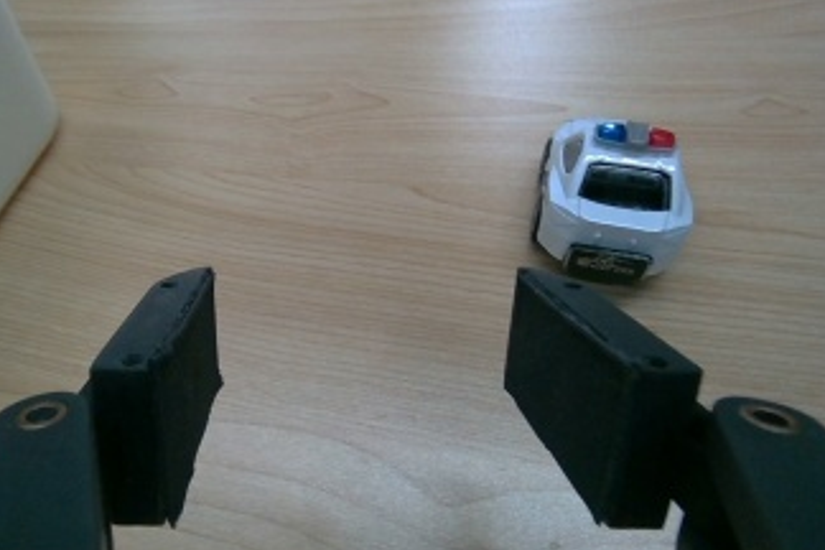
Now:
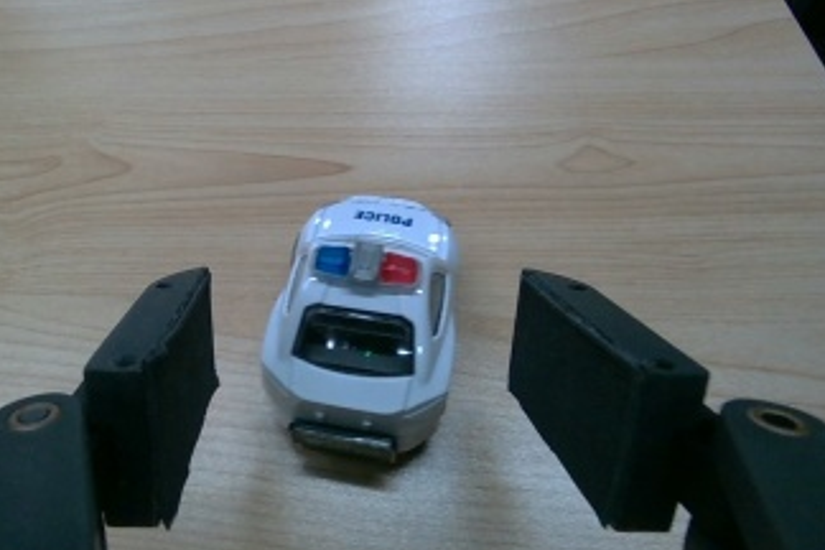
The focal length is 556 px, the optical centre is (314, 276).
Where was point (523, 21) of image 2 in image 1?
[700, 10]
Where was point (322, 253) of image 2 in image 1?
[602, 128]
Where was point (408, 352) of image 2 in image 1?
[665, 197]
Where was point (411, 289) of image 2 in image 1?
[669, 152]
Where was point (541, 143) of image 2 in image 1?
[724, 97]
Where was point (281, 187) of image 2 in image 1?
[512, 119]
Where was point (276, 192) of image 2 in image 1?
[509, 122]
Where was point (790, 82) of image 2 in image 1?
out of view
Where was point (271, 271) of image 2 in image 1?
[514, 172]
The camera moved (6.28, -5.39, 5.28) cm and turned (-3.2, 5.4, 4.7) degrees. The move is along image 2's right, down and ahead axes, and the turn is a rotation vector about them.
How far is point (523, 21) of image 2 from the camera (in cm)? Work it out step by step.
Same point in image 1: (700, 10)
Lens distortion: small
With the camera's turn undone = (700, 10) rotated by (3.2, -5.4, -4.7) degrees = (614, -41)
Shift in x = 614 - 523 = 91 px
Pixels from centre = 614 - 314 = 300 px
Depth = (focal length * move right - pixels from centre * move ahead) / shift = (556 * 6.28 - 300 * 5.28) / 91 = (3491.68 - 1584) / 91 = 1907.68 / 91 = 21.0 cm
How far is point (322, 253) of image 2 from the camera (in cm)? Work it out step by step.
Same point in image 1: (602, 128)
Lens distortion: small
With the camera's turn undone = (602, 128) rotated by (3.2, -5.4, -4.7) degrees = (529, 81)
Shift in x = 529 - 322 = 207 px
Pixels from centre = 529 - 314 = 215 px
Depth = (focal length * move right - pixels from centre * move ahead) / shift = (556 * 6.28 - 215 * 5.28) / 207 = (3491.68 - 1135.2) / 207 = 2356.48 / 207 = 11.4 cm
